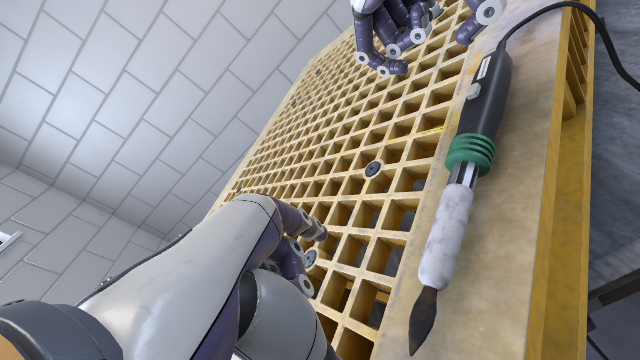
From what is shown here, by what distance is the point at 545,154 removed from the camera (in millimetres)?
228

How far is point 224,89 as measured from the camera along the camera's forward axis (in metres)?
1.800

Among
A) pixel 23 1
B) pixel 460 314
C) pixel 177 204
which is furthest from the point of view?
pixel 177 204

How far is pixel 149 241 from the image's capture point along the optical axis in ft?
7.768

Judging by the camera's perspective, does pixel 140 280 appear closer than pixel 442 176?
Yes

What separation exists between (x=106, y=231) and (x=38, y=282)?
54.2 cm

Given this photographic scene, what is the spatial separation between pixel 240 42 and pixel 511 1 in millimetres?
1600

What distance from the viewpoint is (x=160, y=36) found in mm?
1599

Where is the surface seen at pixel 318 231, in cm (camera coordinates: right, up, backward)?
(-0.1, -3.9, -20.1)

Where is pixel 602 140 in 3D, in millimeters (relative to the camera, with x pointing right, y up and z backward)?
(381, 53, -359)

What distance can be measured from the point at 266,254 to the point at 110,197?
8.733 ft

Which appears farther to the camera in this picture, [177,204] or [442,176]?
[177,204]

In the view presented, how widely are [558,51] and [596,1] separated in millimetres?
395

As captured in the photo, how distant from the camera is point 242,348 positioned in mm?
87

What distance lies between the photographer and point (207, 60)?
1694 millimetres

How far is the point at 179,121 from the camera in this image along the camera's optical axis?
74.34 inches

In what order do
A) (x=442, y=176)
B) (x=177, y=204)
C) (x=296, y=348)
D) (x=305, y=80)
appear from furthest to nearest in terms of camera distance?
(x=177, y=204)
(x=305, y=80)
(x=442, y=176)
(x=296, y=348)

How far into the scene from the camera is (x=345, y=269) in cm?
31.9

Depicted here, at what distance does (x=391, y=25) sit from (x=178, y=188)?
2.305 metres

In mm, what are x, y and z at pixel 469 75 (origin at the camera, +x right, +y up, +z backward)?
(204, 142, -362)

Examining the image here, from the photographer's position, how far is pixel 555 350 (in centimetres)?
24.3

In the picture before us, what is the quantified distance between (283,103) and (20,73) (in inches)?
69.77

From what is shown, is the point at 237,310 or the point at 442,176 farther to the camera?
the point at 442,176
